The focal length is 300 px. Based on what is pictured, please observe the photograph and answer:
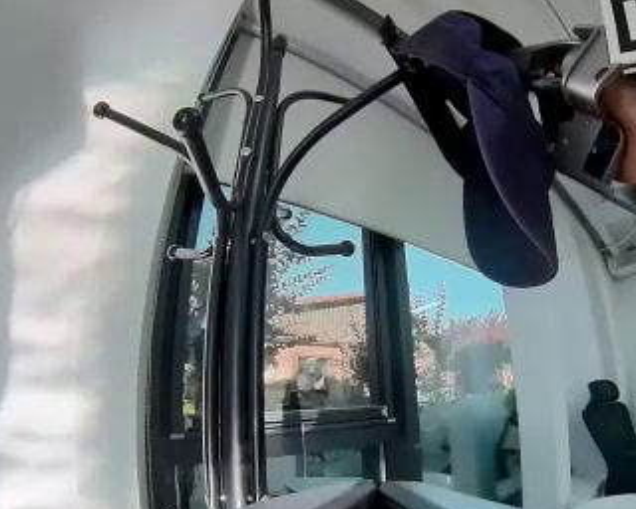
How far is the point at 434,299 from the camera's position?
1.322m

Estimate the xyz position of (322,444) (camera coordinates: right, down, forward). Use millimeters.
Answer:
(0, 523, 726)

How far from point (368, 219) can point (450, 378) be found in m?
0.829

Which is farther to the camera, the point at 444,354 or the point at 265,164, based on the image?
the point at 444,354

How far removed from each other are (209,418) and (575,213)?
10.378ft

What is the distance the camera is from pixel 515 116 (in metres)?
0.198

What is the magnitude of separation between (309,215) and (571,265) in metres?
2.120

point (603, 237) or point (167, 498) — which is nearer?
point (167, 498)

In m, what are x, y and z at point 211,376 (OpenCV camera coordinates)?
(-0.096, 0.102, 0.245)

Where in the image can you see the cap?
[497,132]

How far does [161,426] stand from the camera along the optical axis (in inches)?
22.96

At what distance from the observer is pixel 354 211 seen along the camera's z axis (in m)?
1.029

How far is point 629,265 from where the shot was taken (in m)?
2.498

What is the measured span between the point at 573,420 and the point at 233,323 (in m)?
2.148

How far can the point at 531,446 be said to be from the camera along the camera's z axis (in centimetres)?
102.0

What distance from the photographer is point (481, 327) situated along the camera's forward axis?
4.762ft

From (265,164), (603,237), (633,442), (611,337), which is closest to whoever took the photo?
(265,164)

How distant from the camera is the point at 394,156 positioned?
1.287 meters
